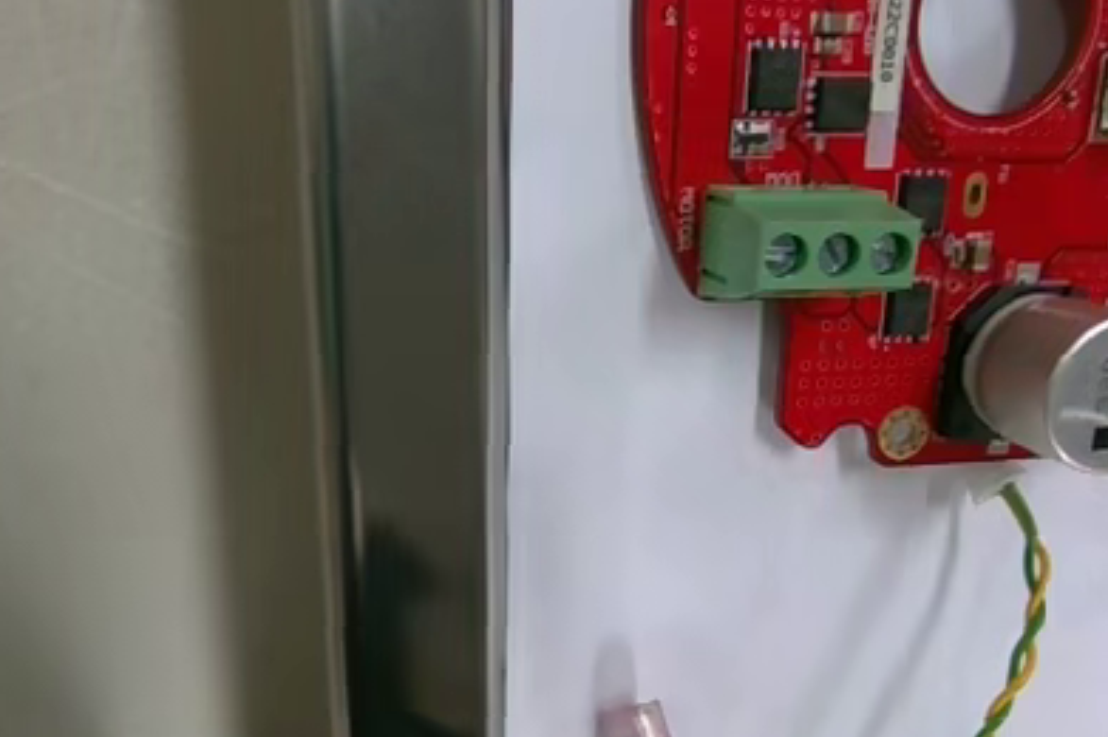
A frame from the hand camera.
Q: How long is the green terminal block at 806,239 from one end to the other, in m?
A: Approximately 0.022 meters.
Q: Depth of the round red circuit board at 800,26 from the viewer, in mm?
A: Approximately 110 millimeters.
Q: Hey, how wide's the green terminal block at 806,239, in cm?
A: Approximately 1.1 centimeters.
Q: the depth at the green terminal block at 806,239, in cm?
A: Approximately 10.9 centimeters.
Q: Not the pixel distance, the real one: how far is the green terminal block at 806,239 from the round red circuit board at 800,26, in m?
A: Approximately 0.021 meters.
